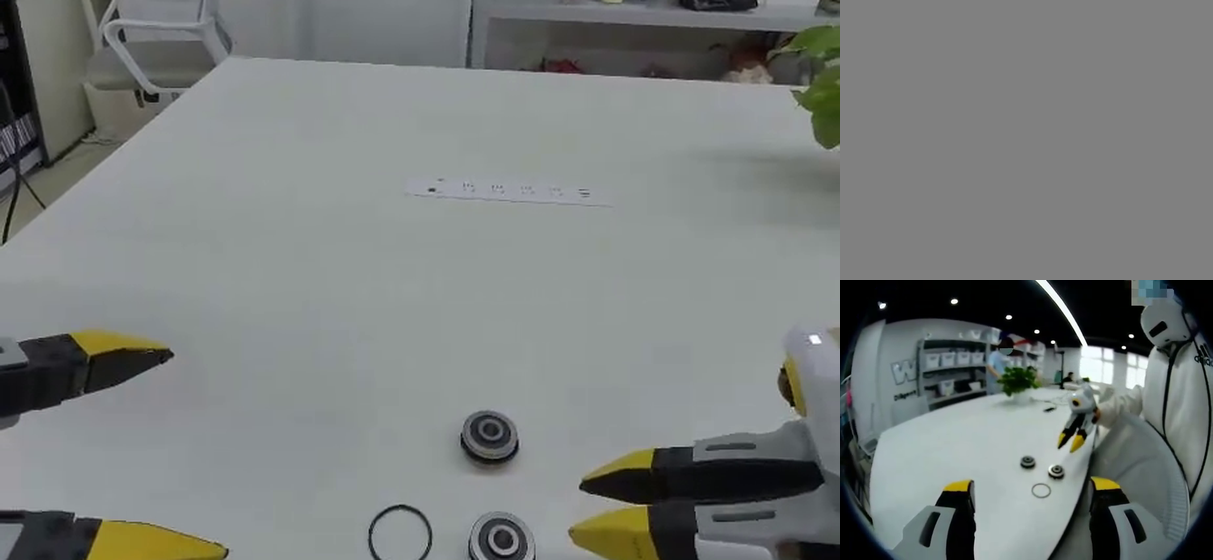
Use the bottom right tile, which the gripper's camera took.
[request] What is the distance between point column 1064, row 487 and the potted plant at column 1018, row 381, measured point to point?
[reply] 81.4 cm
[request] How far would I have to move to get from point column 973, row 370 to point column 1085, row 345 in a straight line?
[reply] 445.8 cm
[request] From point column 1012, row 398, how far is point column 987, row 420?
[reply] 61.9 cm
